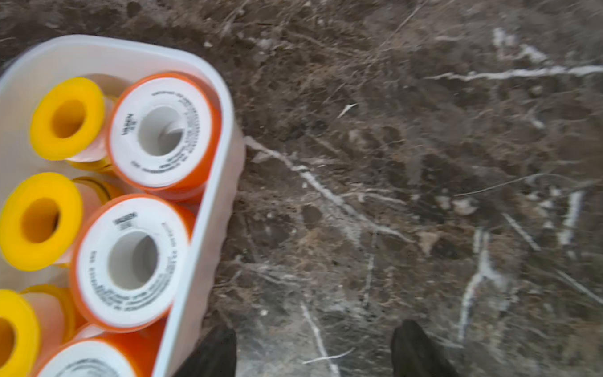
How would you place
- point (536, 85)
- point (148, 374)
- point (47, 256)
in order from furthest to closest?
1. point (536, 85)
2. point (47, 256)
3. point (148, 374)

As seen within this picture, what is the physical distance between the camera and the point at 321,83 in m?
0.242

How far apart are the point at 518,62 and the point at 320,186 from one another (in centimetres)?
18.3

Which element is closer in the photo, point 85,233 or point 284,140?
point 85,233

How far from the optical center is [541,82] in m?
0.221

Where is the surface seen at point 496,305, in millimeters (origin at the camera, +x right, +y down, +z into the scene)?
(131, 72, 200)

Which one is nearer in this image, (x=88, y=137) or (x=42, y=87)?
(x=88, y=137)

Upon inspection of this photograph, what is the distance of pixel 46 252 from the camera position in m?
0.196

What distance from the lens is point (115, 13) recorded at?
28.0cm

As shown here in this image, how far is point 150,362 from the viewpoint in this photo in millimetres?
177

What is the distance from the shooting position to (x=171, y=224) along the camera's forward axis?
0.182m

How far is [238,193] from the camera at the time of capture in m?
0.235

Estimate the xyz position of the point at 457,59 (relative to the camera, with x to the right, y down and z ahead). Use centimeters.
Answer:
(12.7, -9.8, 23.2)

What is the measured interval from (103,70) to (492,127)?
0.290 meters

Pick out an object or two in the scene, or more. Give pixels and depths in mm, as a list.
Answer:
- box wall (211,198): 175 mm

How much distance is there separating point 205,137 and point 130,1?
195 millimetres

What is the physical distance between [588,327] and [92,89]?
36.5cm

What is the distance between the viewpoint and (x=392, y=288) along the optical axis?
21.0 centimetres
